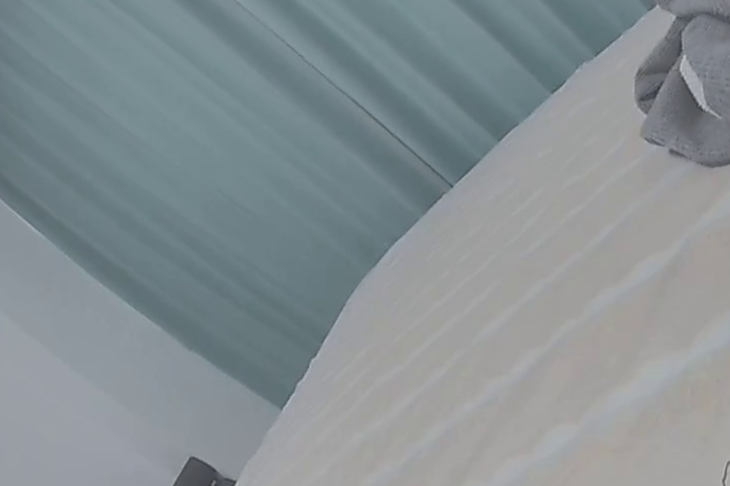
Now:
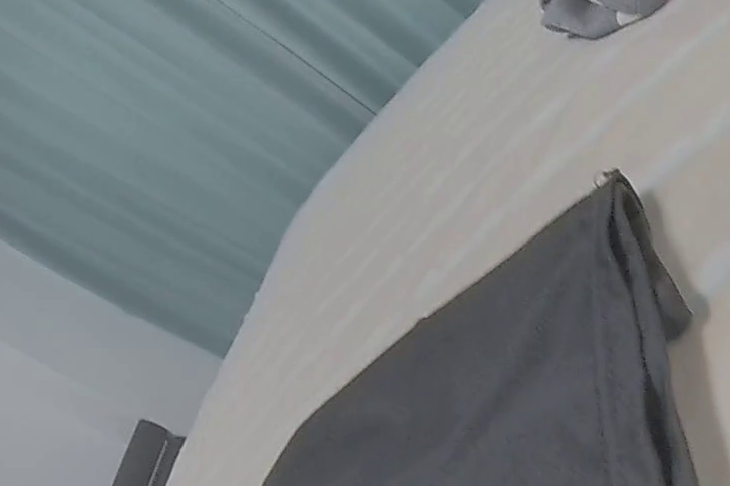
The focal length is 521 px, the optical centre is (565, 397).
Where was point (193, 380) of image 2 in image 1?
[247, 426]
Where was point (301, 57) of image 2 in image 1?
[379, 119]
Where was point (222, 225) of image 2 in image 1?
[289, 278]
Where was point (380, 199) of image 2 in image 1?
[435, 310]
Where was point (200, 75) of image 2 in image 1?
[277, 128]
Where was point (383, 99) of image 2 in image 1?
[460, 171]
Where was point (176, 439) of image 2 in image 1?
[224, 482]
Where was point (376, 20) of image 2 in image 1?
[457, 87]
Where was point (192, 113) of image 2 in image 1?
[267, 165]
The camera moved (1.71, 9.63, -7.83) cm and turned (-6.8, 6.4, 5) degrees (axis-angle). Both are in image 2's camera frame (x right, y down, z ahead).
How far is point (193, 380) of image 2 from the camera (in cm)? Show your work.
Match in image 1: (247, 426)
Lens distortion: too large to triangulate
Depth ≈ 222.3 cm
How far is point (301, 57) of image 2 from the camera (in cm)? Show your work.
Match in image 1: (379, 119)
Lens distortion: too large to triangulate
Depth ≈ 130.8 cm
